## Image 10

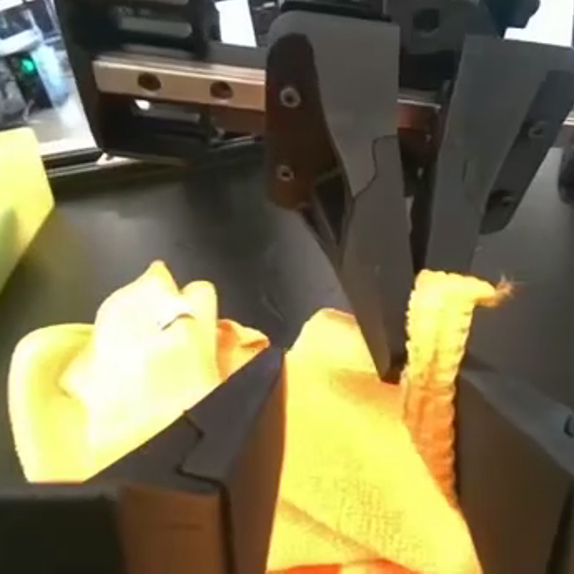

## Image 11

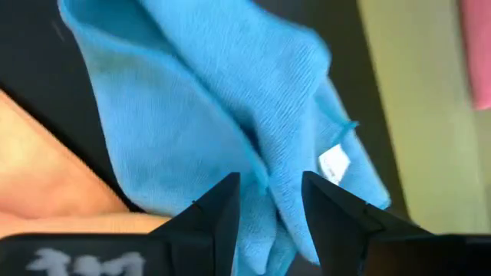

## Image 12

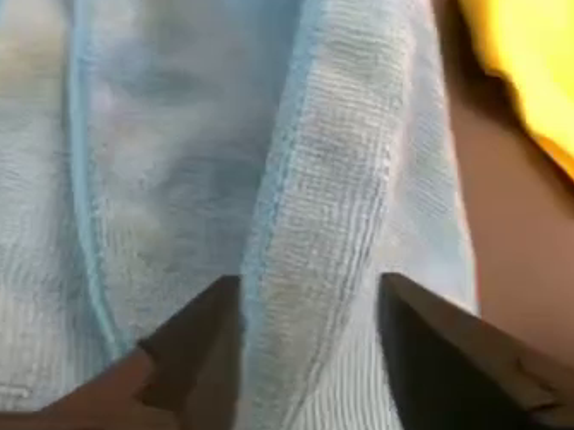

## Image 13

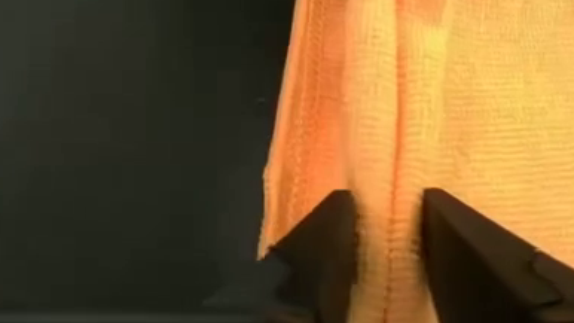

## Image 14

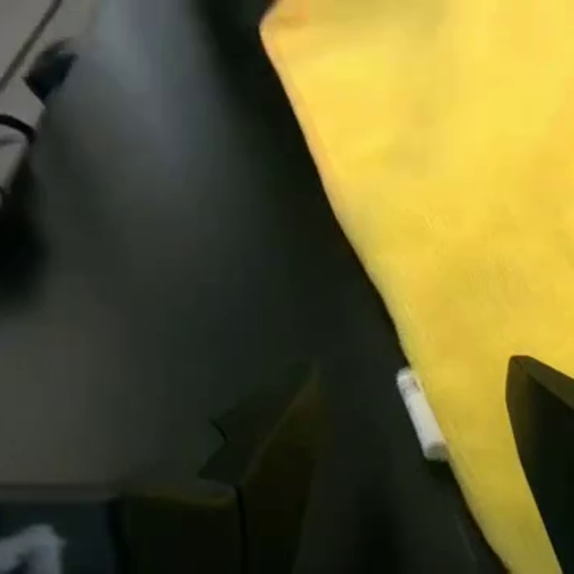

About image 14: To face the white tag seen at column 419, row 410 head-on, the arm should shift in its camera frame down.
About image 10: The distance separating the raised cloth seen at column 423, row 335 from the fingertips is 1.7 cm.
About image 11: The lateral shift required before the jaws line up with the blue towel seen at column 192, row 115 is 4.1 cm left.
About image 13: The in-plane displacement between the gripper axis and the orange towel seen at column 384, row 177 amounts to 0.1 cm left and 0.9 cm up.
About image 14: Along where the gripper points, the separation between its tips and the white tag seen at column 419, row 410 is 2.1 cm.
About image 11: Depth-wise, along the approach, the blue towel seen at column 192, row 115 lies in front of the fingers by 3.9 cm.
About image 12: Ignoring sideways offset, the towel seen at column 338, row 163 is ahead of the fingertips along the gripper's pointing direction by 3.9 cm.
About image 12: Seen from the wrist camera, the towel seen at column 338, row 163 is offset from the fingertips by 1.1 cm right.
